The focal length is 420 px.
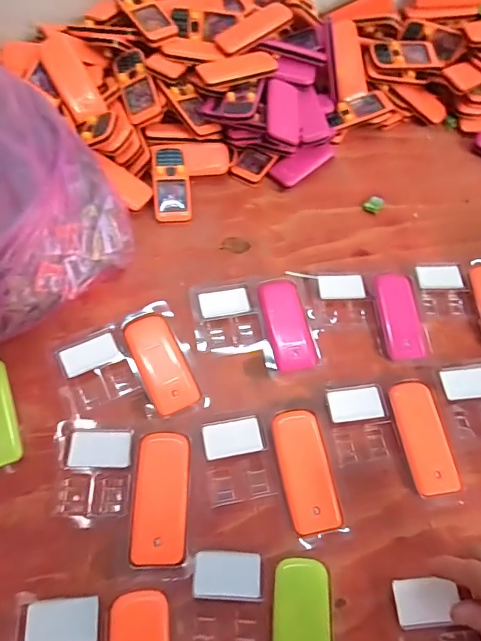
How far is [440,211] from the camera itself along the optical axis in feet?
1.897

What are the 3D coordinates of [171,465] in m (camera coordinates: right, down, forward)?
(-0.062, 0.130, 0.376)

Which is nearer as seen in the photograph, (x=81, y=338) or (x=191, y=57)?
(x=81, y=338)

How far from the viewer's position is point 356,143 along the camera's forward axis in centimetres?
61.9

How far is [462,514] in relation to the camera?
38.6 centimetres

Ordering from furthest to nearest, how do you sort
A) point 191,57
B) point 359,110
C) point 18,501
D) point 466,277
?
point 359,110 → point 191,57 → point 466,277 → point 18,501

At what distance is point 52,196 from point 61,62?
0.259 metres

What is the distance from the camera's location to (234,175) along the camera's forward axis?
0.572 meters

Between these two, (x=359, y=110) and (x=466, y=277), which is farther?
(x=359, y=110)

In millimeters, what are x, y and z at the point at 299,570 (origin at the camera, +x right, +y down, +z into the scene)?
(48, 205, 342)

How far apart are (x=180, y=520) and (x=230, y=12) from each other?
2.106 feet

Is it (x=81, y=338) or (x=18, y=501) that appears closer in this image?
(x=18, y=501)

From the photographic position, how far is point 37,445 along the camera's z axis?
38.6 cm

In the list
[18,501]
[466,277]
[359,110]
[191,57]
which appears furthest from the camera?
[359,110]

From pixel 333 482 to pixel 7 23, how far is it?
78.3 cm

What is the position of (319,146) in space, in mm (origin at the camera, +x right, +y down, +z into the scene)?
(114, -249, 599)

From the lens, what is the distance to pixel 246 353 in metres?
0.438

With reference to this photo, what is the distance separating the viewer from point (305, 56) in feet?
1.886

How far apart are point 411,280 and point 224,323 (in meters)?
0.228

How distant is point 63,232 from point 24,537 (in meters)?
0.278

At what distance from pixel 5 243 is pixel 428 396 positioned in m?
0.413

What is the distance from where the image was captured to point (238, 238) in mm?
528

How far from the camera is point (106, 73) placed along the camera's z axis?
1.877 feet
